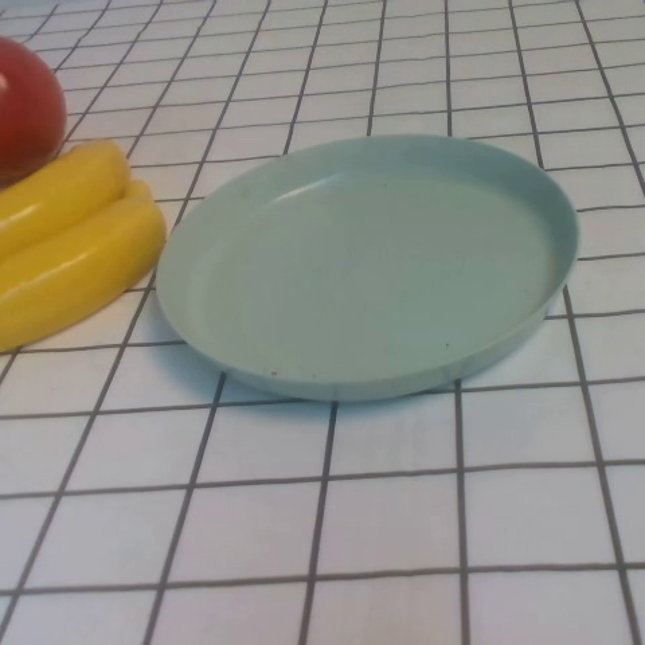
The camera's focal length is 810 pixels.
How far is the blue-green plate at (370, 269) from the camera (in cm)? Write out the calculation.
Real size ≈ 18.7 cm
Edges: (157, 268), (571, 268)
Size in the image = 571 - 157 = 414 px
Distance = focal length · real size / size in the image = 810 · 18.7 / 414 = 36.6 cm
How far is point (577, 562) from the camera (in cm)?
25.8
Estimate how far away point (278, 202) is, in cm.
43.4
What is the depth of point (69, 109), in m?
0.57
